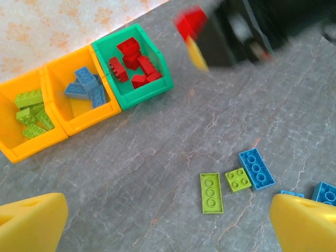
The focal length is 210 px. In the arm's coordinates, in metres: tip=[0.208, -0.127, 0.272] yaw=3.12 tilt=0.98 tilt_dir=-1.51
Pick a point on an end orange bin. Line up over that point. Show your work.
End orange bin: pixel (34, 149)
Where the gripper would land: (191, 232)
Gap right in the image: about -0.302 m
Gap up in the image: about 0.148 m
Image right, in the arm's axes = (cos(yaw), sin(yaw)) = (cos(3.12), sin(3.12)) = (-1.000, 0.022)
Image up, in the arm's axes = (-sin(yaw), cos(yaw)) = (-0.022, -1.000)
Move = gap right * image right + gap up * image up = -0.302 * (-1.000, 0.022) + 0.148 * (-0.022, -1.000) = (0.299, -0.155) m
Target = tip + move = (0.208, -0.127) + (0.299, -0.155) = (0.507, -0.282) m
Length of the move = sqrt(0.299^2 + (-0.155)^2) = 0.337 m
Already lined up (within 0.02 m)? 0.337 >= 0.02, so no
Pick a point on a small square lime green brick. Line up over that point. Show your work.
Small square lime green brick: pixel (238, 179)
Where the gripper would land: (191, 232)
Gap right in the image: about 0.081 m
Gap up in the image: about 0.075 m
Image right, in the arm's axes = (cos(yaw), sin(yaw)) = (cos(3.12), sin(3.12)) = (-1.000, 0.022)
Image up, in the arm's axes = (-sin(yaw), cos(yaw)) = (-0.022, -1.000)
Move = gap right * image right + gap up * image up = 0.081 * (-1.000, 0.022) + 0.075 * (-0.022, -1.000) = (-0.083, -0.073) m
Target = tip + move = (0.208, -0.127) + (-0.083, -0.073) = (0.125, -0.200) m
Length of the move = sqrt((-0.083)^2 + (-0.073)^2) = 0.111 m
Already lined up (within 0.02 m)? 0.111 >= 0.02, so no
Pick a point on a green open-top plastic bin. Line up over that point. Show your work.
Green open-top plastic bin: pixel (147, 96)
Where the gripper would land: (191, 232)
Gap right in the image: about -0.074 m
Gap up in the image: about 0.251 m
Image right, in the arm's axes = (cos(yaw), sin(yaw)) = (cos(3.12), sin(3.12)) = (-1.000, 0.022)
Image up, in the arm's axes = (-sin(yaw), cos(yaw)) = (-0.022, -1.000)
Move = gap right * image right + gap up * image up = -0.074 * (-1.000, 0.022) + 0.251 * (-0.022, -1.000) = (0.068, -0.253) m
Target = tip + move = (0.208, -0.127) + (0.068, -0.253) = (0.276, -0.380) m
Length of the move = sqrt(0.068^2 + (-0.253)^2) = 0.262 m
Already lined up (within 0.02 m)? 0.262 >= 0.02, so no
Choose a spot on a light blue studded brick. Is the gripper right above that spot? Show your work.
Light blue studded brick: pixel (256, 168)
Where the gripper would land: (191, 232)
Gap right in the image: about 0.114 m
Gap up in the image: about 0.092 m
Image right, in the arm's axes = (cos(yaw), sin(yaw)) = (cos(3.12), sin(3.12)) = (-1.000, 0.022)
Image up, in the arm's axes = (-sin(yaw), cos(yaw)) = (-0.022, -1.000)
Move = gap right * image right + gap up * image up = 0.114 * (-1.000, 0.022) + 0.092 * (-0.022, -1.000) = (-0.116, -0.089) m
Target = tip + move = (0.208, -0.127) + (-0.116, -0.089) = (0.092, -0.216) m
Length of the move = sqrt((-0.116)^2 + (-0.089)^2) = 0.146 m
Lined up (within 0.02 m)? 0.146 >= 0.02, so no
